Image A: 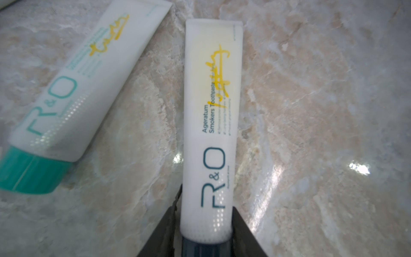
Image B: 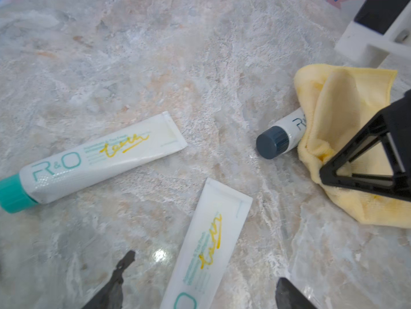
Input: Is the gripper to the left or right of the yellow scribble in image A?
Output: right
